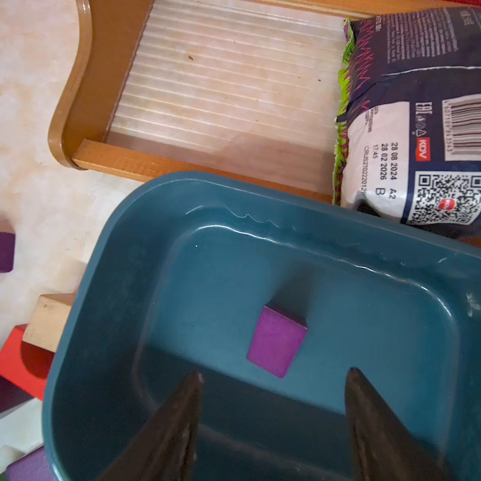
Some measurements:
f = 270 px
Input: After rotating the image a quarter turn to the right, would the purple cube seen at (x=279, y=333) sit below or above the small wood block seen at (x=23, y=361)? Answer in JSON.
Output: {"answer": "below"}
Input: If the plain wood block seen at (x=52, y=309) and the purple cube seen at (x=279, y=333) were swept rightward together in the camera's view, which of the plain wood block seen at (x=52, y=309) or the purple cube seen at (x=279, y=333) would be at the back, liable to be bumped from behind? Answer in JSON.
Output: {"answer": "the plain wood block"}
